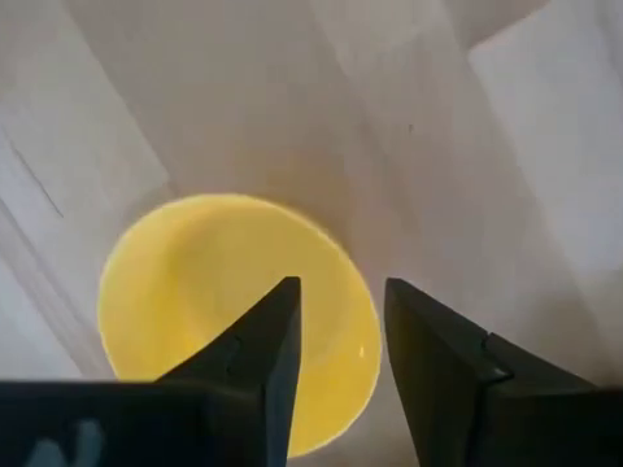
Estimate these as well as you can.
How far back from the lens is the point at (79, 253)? 0.233 m
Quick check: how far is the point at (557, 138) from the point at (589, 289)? 0.067 m
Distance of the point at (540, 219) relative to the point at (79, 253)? 0.234 m
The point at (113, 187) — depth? 0.217 m
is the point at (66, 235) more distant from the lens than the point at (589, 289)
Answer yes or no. yes
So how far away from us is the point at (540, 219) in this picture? 0.177 m
